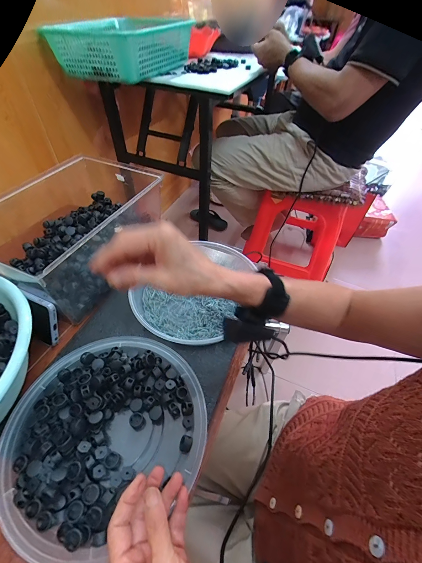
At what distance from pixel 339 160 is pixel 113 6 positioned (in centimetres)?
96.1

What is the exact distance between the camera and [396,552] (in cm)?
16.5

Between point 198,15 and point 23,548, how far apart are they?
5.472ft

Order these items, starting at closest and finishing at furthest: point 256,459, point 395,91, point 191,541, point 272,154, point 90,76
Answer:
point 191,541
point 256,459
point 395,91
point 90,76
point 272,154

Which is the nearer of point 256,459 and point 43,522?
point 43,522

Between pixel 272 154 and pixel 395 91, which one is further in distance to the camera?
pixel 272 154

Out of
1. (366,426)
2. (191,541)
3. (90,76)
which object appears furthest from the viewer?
(90,76)

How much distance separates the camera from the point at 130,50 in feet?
2.002

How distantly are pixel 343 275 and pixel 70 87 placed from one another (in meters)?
1.602

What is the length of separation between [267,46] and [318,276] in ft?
2.771

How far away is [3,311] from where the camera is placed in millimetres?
385

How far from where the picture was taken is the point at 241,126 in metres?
1.064

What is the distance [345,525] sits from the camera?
0.211 meters

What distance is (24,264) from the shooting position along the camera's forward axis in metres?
0.458

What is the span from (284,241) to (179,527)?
60.21 inches

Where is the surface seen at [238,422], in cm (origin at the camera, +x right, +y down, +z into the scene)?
(4.8, 24.4, 44.2)

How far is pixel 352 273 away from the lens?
5.218 ft

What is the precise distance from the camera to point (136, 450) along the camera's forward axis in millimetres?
315

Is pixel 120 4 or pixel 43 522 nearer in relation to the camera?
pixel 43 522

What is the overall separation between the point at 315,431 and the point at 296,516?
0.341 ft

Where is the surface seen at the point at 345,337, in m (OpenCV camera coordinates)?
(0.187, 0.078, 0.355)

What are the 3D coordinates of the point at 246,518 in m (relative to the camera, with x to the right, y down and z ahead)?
(0.055, 0.373, 0.402)

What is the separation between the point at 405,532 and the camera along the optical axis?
16.6 centimetres
